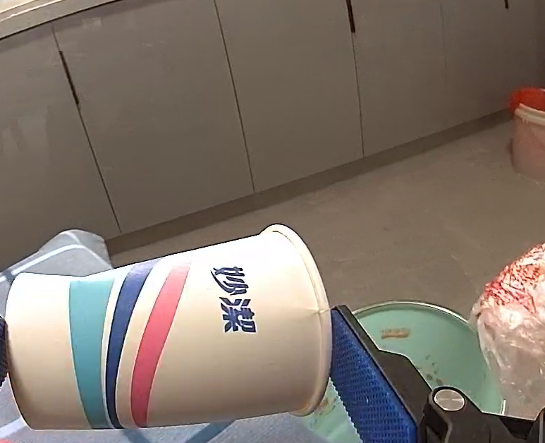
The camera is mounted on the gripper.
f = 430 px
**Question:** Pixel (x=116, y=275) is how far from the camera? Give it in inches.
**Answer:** 4.5

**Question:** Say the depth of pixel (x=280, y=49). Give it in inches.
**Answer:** 45.7

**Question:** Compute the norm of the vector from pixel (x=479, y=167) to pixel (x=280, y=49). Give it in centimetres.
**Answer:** 83.9

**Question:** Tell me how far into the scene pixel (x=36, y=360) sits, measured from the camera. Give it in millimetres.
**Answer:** 96

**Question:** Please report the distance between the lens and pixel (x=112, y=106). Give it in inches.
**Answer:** 41.5

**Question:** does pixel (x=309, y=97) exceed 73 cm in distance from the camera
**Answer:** yes

